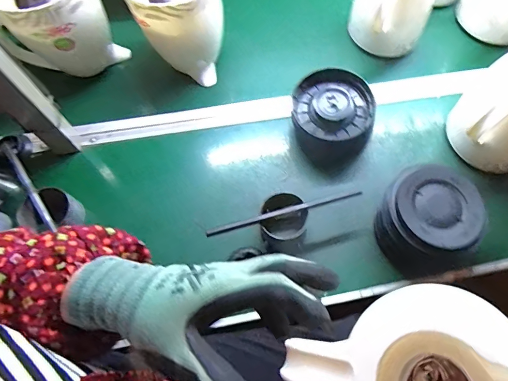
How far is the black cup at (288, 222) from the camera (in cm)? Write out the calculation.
Opposite edges: (282, 192), (282, 243)
Physical size ≈ 7.3 cm
Apparent size = 243 - 192 = 51 px
Focal length ≈ 390 px
Depth = focal length × physical size / apparent size = 390 × 7.3 / 51 = 55.8 cm
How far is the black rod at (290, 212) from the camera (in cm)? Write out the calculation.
Opposite edges: (206, 232), (362, 192)
Physical size ≈ 22.6 cm
Apparent size = √((362 - 206)² + (232 - 192)²) = 161 px
Depth = focal length × physical size / apparent size = 390 × 22.6 / 161 = 54.7 cm
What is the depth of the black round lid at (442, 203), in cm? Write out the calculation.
Opposite edges: (386, 208), (485, 208)
Physical size ≈ 14.0 cm
Apparent size = 485 - 386 = 99 px
Depth = focal length × physical size / apparent size = 390 × 14.0 / 99 = 55.2 cm
